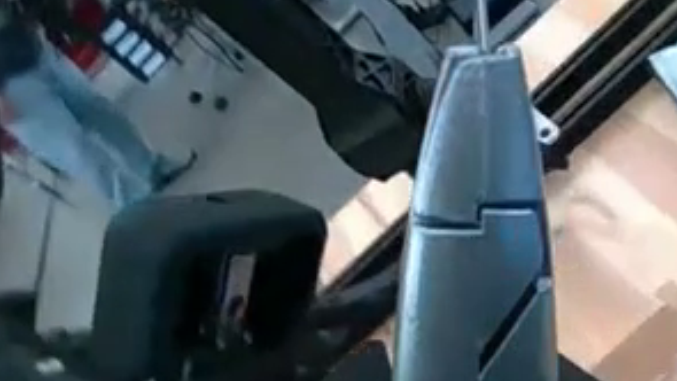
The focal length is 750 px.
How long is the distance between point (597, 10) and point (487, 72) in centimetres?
67.3

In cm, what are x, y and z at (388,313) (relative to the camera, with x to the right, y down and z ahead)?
(4.4, 10.6, 63.2)

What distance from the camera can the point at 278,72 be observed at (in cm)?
51.6

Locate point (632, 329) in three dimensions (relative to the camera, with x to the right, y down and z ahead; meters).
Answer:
(0.189, 0.089, 0.461)

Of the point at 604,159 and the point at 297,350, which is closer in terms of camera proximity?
the point at 297,350

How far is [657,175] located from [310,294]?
0.395 metres

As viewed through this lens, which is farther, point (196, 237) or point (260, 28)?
point (260, 28)

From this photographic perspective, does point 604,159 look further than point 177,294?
Yes

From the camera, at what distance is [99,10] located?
3.551 m

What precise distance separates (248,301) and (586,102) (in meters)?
0.479

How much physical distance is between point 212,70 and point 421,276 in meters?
3.746

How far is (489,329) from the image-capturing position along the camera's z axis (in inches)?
2.98

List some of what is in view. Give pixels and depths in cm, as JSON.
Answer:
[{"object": "smooth grey utility knife", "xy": [473, 276], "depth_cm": 7.7}]

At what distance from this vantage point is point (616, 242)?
513 mm

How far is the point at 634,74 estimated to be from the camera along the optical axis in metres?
0.585

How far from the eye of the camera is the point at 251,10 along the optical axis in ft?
1.594

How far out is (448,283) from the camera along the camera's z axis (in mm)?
77

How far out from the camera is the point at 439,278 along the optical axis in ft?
0.255
